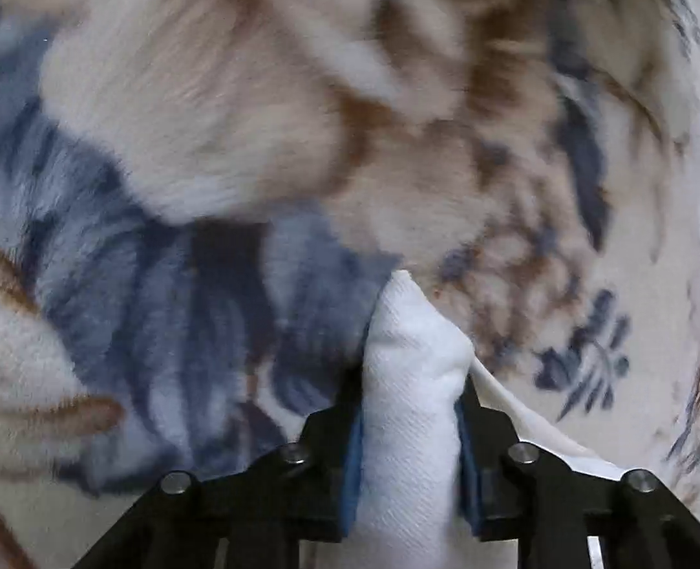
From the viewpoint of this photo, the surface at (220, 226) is 8.6 centimeters away.
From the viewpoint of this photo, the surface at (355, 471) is 7.7 centimeters away.
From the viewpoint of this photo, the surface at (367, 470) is 8.1 centimeters away.
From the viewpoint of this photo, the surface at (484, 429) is 8.1 centimeters away.
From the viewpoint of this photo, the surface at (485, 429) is 8.1 centimeters away.
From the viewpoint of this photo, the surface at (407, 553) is 7.4 centimeters away.
